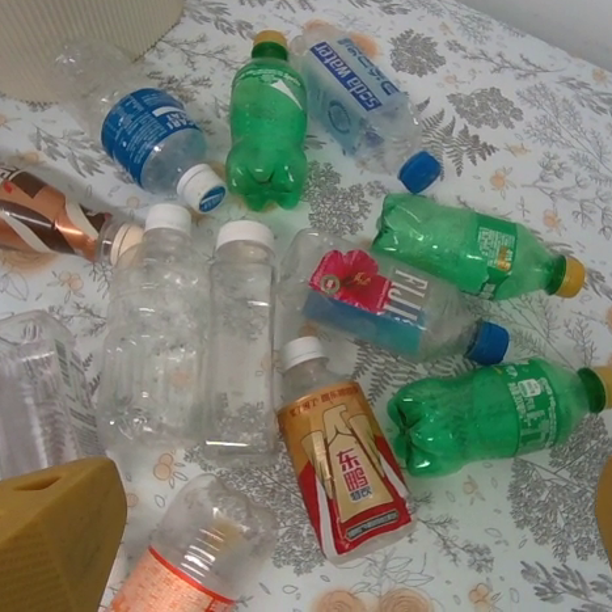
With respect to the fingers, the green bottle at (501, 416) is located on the right.
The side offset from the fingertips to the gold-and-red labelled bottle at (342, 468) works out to 0.4 in to the left.
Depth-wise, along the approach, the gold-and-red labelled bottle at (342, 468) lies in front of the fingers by 5.9 in.
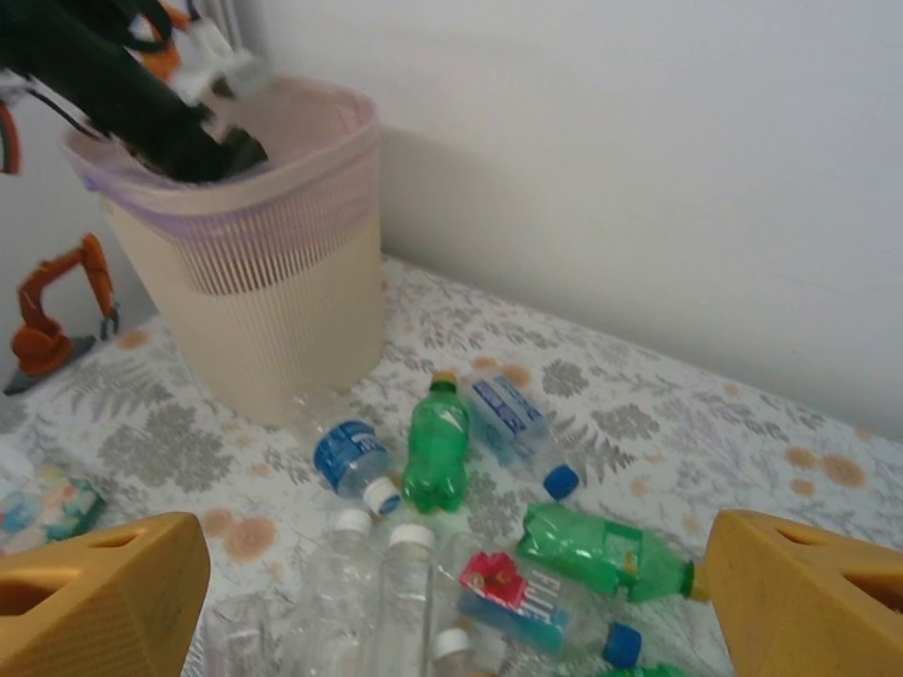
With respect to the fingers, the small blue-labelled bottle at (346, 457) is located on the left.
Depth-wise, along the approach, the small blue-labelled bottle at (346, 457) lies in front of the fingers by 13.7 in.
